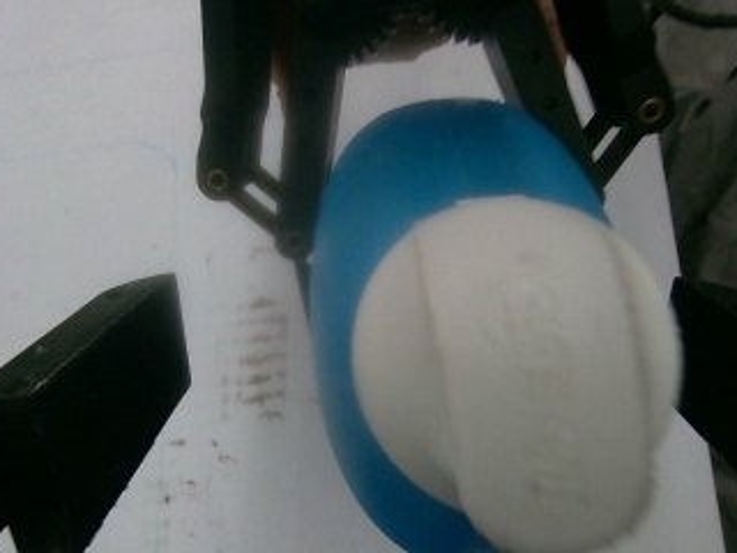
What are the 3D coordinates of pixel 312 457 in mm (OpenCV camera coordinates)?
(-32, 102, 282)

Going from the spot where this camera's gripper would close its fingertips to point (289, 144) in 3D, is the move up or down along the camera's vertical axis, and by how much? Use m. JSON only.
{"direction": "up", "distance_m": 0.033}

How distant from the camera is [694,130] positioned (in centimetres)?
40.3

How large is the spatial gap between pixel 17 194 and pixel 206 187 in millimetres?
337

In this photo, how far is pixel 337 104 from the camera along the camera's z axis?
0.312ft

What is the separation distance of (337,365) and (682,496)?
25.3 cm

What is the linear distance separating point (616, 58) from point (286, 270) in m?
0.243

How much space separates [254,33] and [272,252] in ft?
0.753

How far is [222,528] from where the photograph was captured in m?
0.281

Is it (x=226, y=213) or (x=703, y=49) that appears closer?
(x=226, y=213)

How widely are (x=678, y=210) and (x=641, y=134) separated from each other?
0.359m

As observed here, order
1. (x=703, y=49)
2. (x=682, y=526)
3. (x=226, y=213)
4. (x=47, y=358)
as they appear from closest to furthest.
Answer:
(x=47, y=358) → (x=682, y=526) → (x=226, y=213) → (x=703, y=49)

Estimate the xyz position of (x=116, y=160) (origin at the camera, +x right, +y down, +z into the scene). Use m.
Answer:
(-0.176, -0.081, 0.346)

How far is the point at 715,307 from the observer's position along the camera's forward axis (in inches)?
3.57

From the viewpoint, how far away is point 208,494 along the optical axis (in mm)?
286

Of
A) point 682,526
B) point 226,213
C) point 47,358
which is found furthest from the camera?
point 226,213

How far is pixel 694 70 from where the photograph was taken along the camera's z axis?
101.2 cm

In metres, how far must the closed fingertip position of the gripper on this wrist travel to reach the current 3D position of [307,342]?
0.192

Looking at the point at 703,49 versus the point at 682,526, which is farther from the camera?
the point at 703,49

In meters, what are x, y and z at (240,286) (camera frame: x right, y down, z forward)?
(-0.080, 0.006, 0.312)

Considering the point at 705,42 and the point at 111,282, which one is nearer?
the point at 111,282

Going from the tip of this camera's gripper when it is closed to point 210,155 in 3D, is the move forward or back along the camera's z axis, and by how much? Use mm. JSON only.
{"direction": "back", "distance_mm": 17}

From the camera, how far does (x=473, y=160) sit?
0.260 ft

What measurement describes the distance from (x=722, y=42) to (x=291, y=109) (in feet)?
4.147

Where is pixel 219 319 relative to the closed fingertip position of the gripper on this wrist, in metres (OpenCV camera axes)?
(-0.102, 0.019, 0.196)

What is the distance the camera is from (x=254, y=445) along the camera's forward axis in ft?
0.947

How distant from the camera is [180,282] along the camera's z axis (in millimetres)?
319
